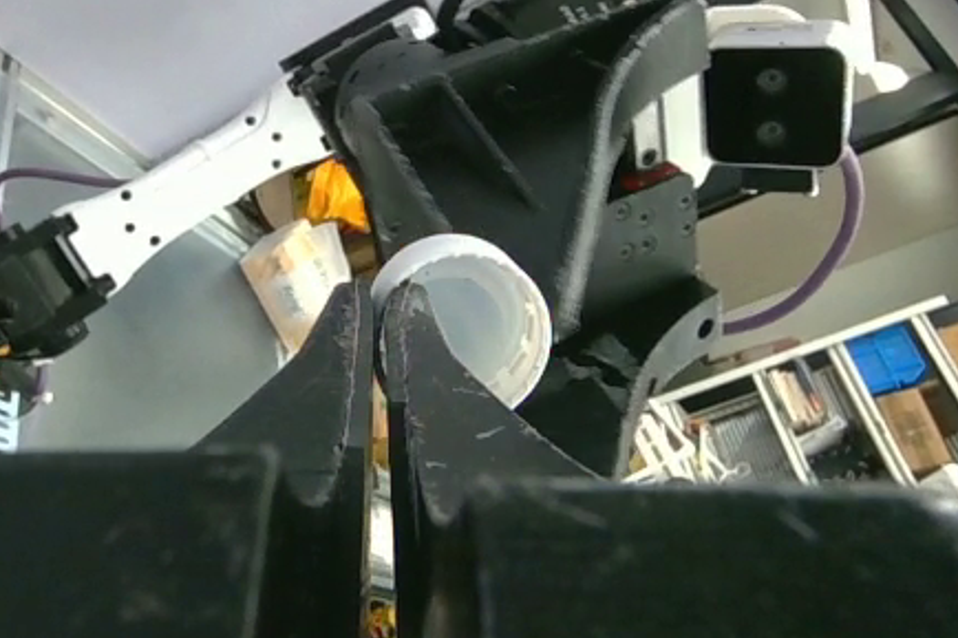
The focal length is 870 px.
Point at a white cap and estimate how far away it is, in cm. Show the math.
Location: (488, 305)
Edges: (400, 252), (548, 359)
Size in pixels = √((548 − 400)² + (359 − 252)²) = 183 px
Actual size ≈ 3.1 cm
Distance = focal length × actual size / size in pixels = 870 × 3.1 / 183 = 14.7 cm
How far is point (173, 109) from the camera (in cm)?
93.5
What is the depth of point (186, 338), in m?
0.913
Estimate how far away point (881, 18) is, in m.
3.976
